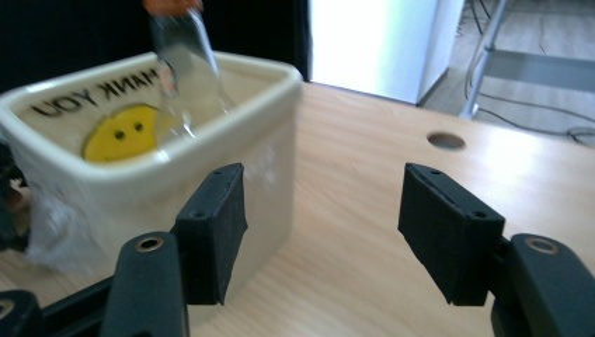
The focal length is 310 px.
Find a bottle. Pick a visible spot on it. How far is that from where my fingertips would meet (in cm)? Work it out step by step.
Where the fingertips would meet: at (321, 186), depth ≈ 11.2 cm
Bottle: at (192, 104), depth ≈ 17.5 cm
Ahead = object depth - fingertip depth = 17.5 - 11.2 = 6.3 cm
Right of the fingertips ≈ -6.8 cm
Down from the fingertips ≈ -4.3 cm
Total distance = sqrt(ahead^2 + right^2 + down^2) = sqrt(6.3^2 + (-6.8)^2 + (-4.3)^2) = 10.2 cm
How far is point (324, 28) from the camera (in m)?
1.862
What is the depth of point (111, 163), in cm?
26.8
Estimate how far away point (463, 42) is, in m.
2.948
